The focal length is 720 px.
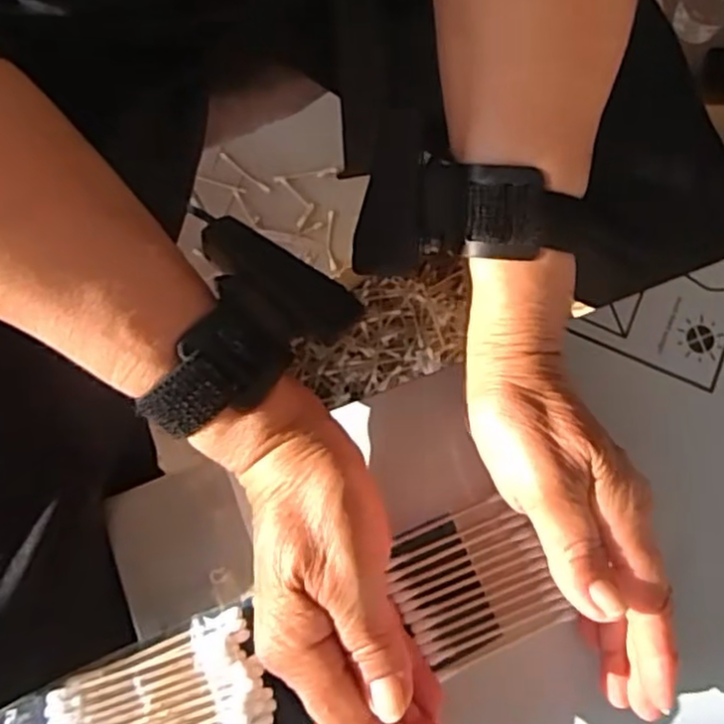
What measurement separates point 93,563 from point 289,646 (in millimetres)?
125

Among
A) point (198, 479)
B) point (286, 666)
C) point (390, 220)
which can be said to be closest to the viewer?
point (286, 666)

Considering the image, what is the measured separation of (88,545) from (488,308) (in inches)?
7.99

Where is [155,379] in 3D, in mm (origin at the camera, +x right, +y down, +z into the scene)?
(-70, 6, 263)

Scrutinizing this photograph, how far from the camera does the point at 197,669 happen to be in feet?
1.039

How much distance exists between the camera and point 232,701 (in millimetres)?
311

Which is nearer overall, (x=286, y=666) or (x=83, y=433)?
(x=286, y=666)

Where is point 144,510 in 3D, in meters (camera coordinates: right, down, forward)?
(-0.096, 0.067, 0.341)

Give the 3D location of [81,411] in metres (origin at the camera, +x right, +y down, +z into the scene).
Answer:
(-0.118, 0.021, 0.329)

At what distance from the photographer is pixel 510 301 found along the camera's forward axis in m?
0.274

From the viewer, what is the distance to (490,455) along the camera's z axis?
278 mm

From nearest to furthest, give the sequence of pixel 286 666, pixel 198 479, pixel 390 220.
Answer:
pixel 286 666 < pixel 390 220 < pixel 198 479

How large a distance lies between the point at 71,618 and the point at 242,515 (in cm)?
8.3

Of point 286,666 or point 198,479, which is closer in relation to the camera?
point 286,666

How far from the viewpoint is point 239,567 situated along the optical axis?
0.334 m

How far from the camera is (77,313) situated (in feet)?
0.829

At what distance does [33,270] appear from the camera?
0.244 metres

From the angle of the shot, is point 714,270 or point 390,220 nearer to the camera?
point 390,220

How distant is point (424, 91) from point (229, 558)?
0.253 m

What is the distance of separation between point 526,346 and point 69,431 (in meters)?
0.195

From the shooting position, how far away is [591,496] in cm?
25.6

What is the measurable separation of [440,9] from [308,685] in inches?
10.15

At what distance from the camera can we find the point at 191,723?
0.310 meters
